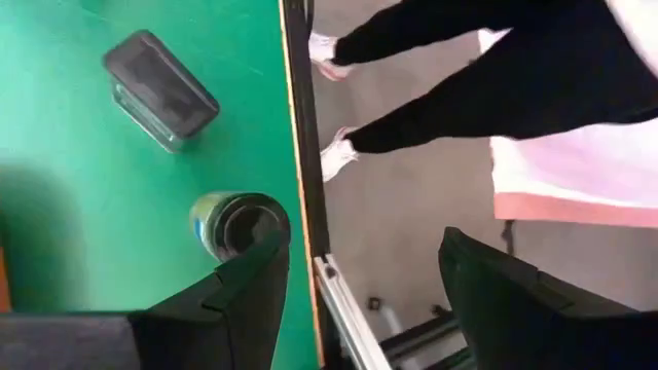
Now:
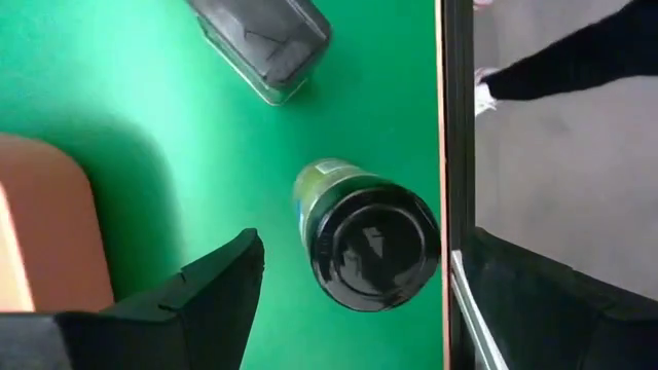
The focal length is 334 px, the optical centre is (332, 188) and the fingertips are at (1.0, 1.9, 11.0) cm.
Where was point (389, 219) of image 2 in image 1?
[259, 215]
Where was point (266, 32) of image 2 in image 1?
[175, 104]
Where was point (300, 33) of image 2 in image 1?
[199, 106]
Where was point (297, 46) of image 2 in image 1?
[198, 114]
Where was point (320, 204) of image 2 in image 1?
[214, 210]
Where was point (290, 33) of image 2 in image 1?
[192, 106]
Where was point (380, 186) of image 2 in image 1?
[252, 194]
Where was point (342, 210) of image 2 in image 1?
[228, 210]
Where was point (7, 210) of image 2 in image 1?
out of view
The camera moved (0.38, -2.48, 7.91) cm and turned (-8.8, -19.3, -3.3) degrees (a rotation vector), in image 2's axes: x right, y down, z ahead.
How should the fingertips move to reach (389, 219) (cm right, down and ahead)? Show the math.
In image 1: (259, 215)
Lens distortion: small
Corrected for the turn = (259, 215) rotated by (8.8, 19.3, 3.3) degrees = (373, 162)
Shift in y = 162 − 219 = -57 px
Pixels from centre = 162 − 188 = -26 px
Depth = (focal length × move down − pixels from centre × move ahead) / shift = (334 × (-2.48) − (-26) × 7.91) / (-57) = (-828.32 − (-205.66)) / (-57) = -622.66 / (-57) = 10.9 cm
Right of the camera = (x − centre x) × depth / focal length = (389 − 332) × 10.9 / 334 = 1.9 cm
Down from the camera = (y − centre y) × depth / focal length = (219 − 188) × 10.9 / 334 = 1.0 cm
Offset = (right, down, depth) − fingertips = (1.9, 1.0, 10.9) − (1.0, 1.9, 11.0) = (0.9, -0.9, -0.1) cm
Between the fingers? yes
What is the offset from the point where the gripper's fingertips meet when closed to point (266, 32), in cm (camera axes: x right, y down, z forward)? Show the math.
In image 1: (175, 104)
Lens distortion: small
Corrected for the turn = (175, 104) rotated by (8.8, 19.3, 3.3) degrees = (299, 51)
Shift in x = 299 − 266 = 33 px
Pixels from centre = 299 − 332 = -33 px
Depth = (focal length × move right − pixels from centre × move ahead) / shift = (334 × 0.38 − (-33) × 7.91) / 33 = (126.92 − (-261.03)) / 33 = 387.95 / 33 = 11.8 cm
Right of the camera = (x − centre x) × depth / focal length = (266 − 332) × 11.8 / 334 = -2.3 cm
Down from the camera = (y − centre y) × depth / focal length = (32 − 188) × 11.8 / 334 = -5.5 cm
Offset = (right, down, depth) − fingertips = (-2.3, -5.5, 11.8) − (1.0, 1.9, 11.0) = (-3.3, -7.4, 0.8) cm
Between the fingers? no
